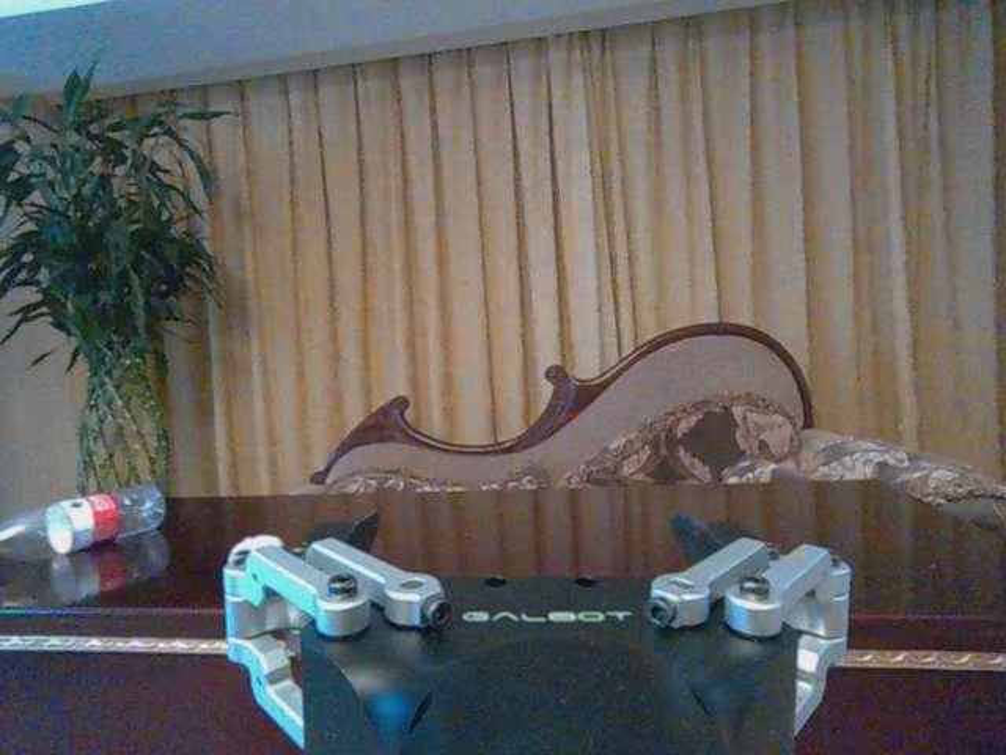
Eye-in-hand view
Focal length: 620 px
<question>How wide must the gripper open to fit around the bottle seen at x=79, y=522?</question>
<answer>About 6.0 cm, judging by the image.</answer>
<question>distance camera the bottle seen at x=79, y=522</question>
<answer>It's about 73.5 cm away.</answer>
